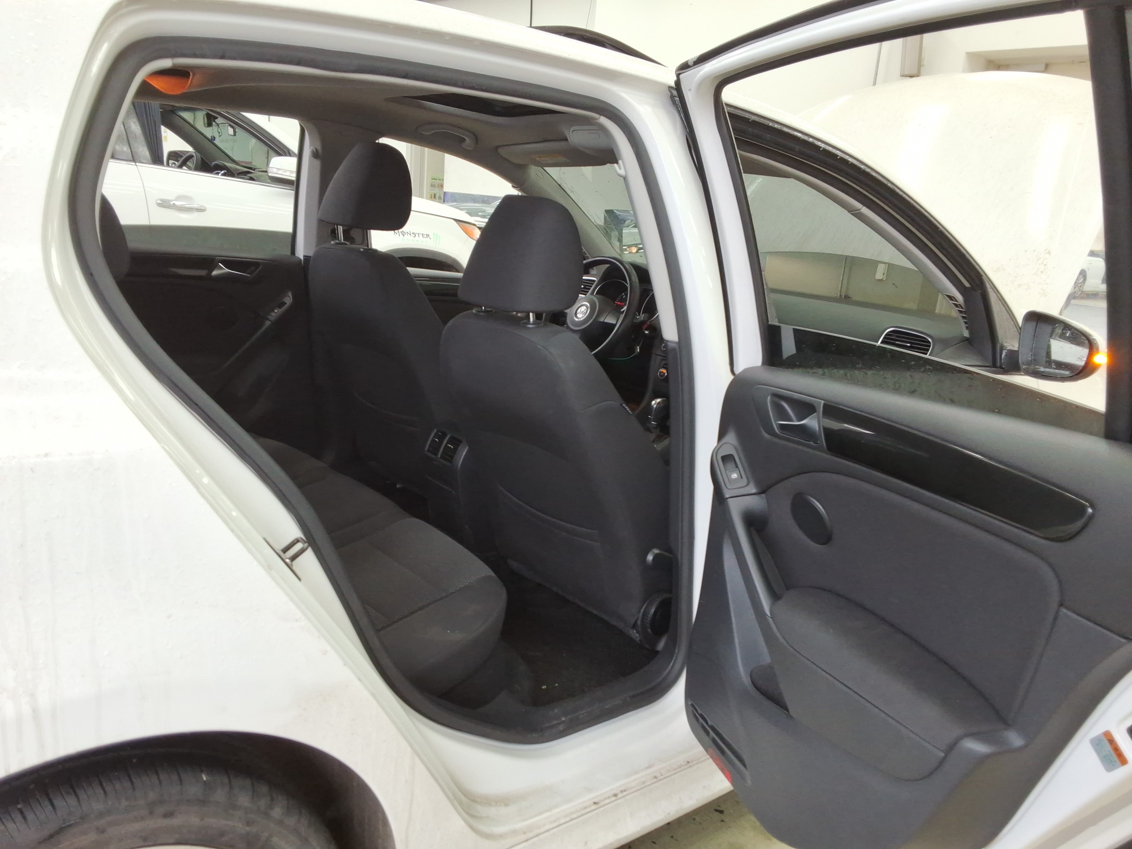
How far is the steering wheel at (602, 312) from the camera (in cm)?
270.5
